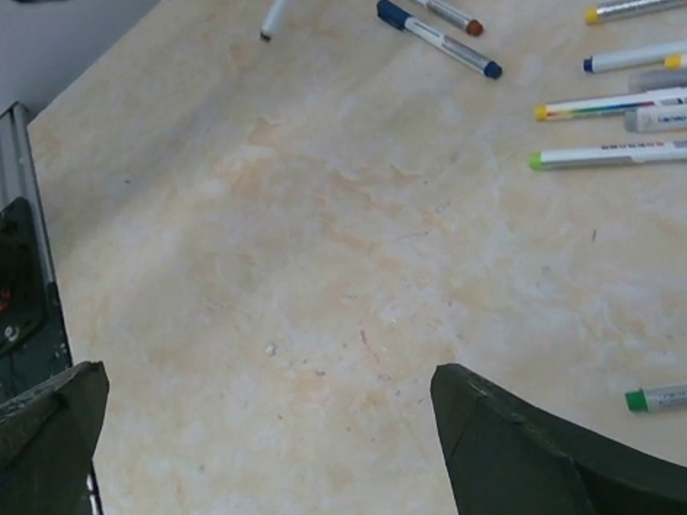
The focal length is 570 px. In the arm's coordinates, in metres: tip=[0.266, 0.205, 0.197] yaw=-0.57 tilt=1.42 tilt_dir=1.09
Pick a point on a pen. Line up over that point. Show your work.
Pen: at (390, 13)
Where the gripper would land: (446, 496)
Error right in the picture: about 0.012 m (measured in the arm's xy plane; from this camera angle, the point appears left of the landing spot)
Error up in the picture: about 0.364 m
Picture right, in the arm's axes = (cos(yaw), sin(yaw)) = (cos(-0.57), sin(-0.57)) = (0.842, -0.540)
Picture up, in the arm's axes = (-sin(yaw), cos(yaw)) = (0.540, 0.842)
Move = error right * picture right + error up * picture up = 0.012 * (0.842, -0.540) + 0.364 * (0.540, 0.842) = (0.207, 0.300) m
Goal = tip + move = (0.266, 0.205) + (0.207, 0.300) = (0.473, 0.505) m
Length of the move = sqrt(0.207^2 + 0.300^2) = 0.364 m
Lined up before moving (within 0.02 m)? 0.364 >= 0.02, so no
